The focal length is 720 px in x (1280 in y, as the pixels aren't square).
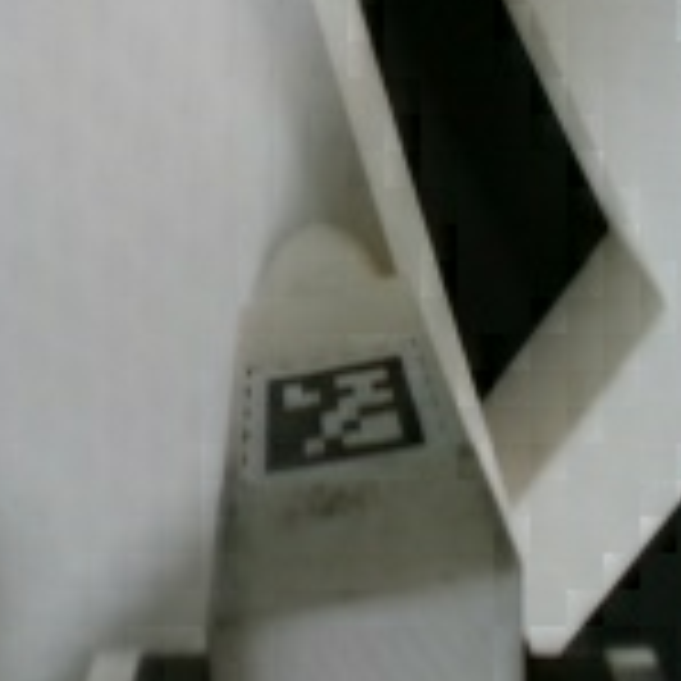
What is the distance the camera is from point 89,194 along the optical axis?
130 mm

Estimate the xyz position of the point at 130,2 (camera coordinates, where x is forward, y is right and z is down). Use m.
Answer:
(0.125, -0.037, -0.033)

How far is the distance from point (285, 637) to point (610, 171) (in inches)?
3.33

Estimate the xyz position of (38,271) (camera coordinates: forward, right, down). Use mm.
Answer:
(129, -55, -7)

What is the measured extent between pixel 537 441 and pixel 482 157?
3.5 centimetres

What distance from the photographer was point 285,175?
127mm

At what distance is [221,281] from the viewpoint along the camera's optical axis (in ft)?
0.43

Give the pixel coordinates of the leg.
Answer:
(349,509)

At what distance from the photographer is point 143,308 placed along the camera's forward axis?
131mm

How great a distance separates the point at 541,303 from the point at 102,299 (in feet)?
0.30

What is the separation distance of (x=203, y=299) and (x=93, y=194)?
22 millimetres

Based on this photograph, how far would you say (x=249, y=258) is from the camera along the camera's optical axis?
12.9cm

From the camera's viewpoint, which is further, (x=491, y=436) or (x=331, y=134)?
(x=491, y=436)

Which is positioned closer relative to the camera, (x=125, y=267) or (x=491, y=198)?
(x=125, y=267)

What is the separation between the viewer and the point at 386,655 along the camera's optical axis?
6.8cm

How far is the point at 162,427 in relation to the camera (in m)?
0.14

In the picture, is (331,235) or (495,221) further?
(495,221)

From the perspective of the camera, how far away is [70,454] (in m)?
0.14
